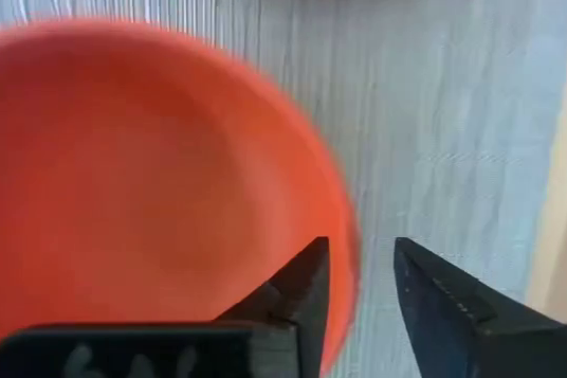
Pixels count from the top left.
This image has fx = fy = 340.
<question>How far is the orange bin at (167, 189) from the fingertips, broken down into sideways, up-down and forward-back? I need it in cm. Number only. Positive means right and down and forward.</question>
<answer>(-8.8, -0.1, 5.6)</answer>
